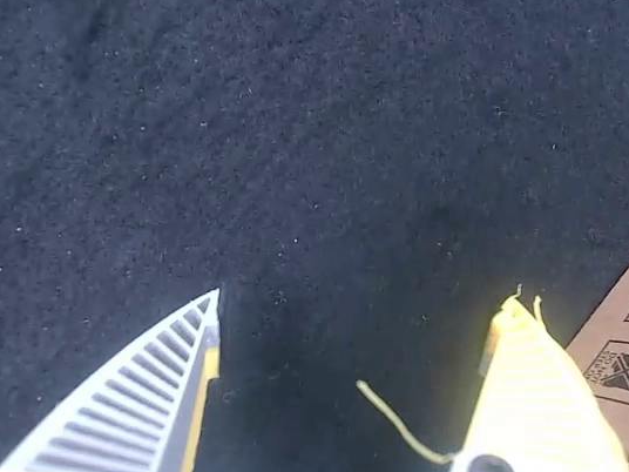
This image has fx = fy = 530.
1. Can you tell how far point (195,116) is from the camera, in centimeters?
15.9 cm.
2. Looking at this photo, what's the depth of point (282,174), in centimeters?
16.6 cm.
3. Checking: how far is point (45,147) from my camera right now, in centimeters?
14.7 cm.
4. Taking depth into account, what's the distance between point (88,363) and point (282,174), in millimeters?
78 mm.
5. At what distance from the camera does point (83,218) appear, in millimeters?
148 mm.
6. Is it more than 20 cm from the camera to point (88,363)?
No.
